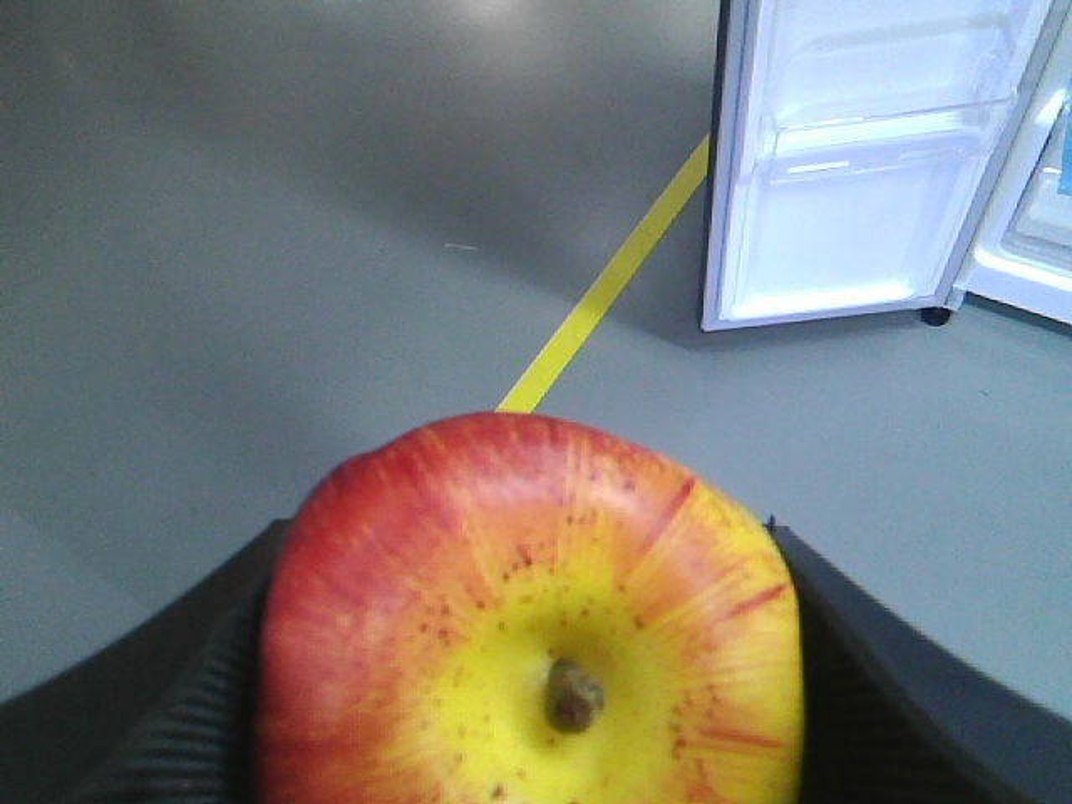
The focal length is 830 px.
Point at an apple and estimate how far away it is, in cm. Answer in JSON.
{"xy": [520, 610], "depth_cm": 9.4}
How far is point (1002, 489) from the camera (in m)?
1.172
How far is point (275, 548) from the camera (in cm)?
10.0
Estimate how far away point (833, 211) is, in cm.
114.7
